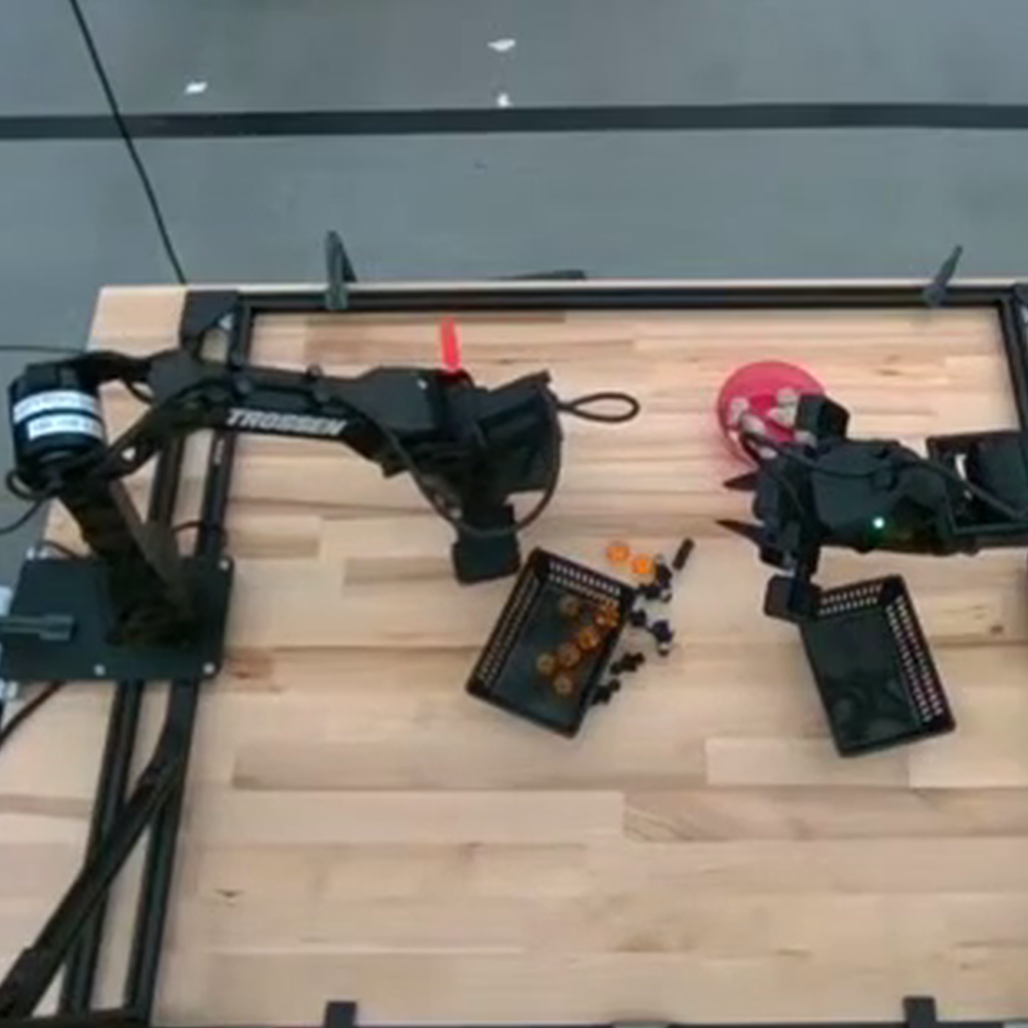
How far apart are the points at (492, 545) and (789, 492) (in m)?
0.310
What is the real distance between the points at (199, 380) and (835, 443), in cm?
48.0
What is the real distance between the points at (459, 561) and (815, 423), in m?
0.350
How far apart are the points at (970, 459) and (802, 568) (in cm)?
16.0
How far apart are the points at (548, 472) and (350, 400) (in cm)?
22.4
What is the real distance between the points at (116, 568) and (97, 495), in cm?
12.7
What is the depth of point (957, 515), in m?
0.721
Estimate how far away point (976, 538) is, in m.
0.715
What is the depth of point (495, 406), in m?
0.869
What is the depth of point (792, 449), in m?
0.848
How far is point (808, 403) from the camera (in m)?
0.837
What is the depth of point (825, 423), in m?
0.837
